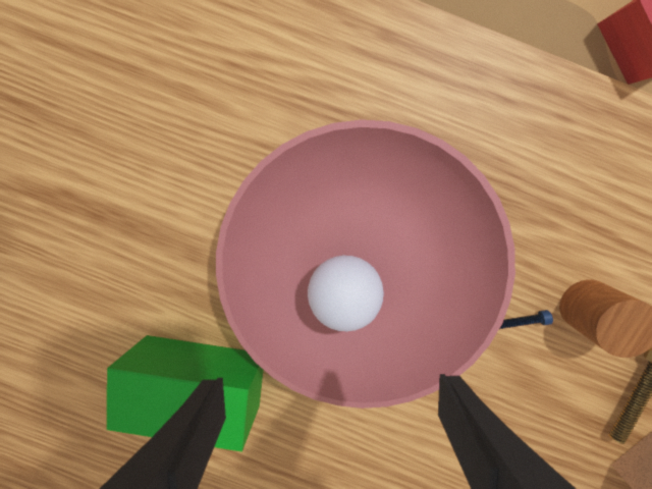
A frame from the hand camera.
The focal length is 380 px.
From this vantage point, how far off is the cylinder near (608, 318), in centimetres?
Answer:
Looking through the camera, the cylinder near (608, 318) is about 17.1 centimeters away.
For the ball near (345, 292) and the bolt near (529, 320), whose distance to the camera is larger?
Answer:
From the camera's viewpoint, the farther of the ball near (345, 292) and the bolt near (529, 320) is the bolt.
Give me the range from the camera to the spot at (375, 326). [centimetres]
Answer:
In this image, the depth of the spot at (375, 326) is roughly 20.7 centimeters.
What's the camera depth reading for the bowl near (386, 223), in centimetres?
Answer:
Looking through the camera, the bowl near (386, 223) is about 19.6 centimeters away.
camera to the block near (172, 379) distance pls
[centimetres]
Answer:
Along the camera's viewing axis, the block near (172, 379) is 18.3 centimeters out.
What's the distance to the spot at (141, 400) from the camera position, in centimetres?
Answer:
The depth of the spot at (141, 400) is 18.6 centimeters.
At what distance from the camera does the spot at (535, 155) appear, in centimetres?
Answer:
Looking through the camera, the spot at (535, 155) is about 18.8 centimeters away.
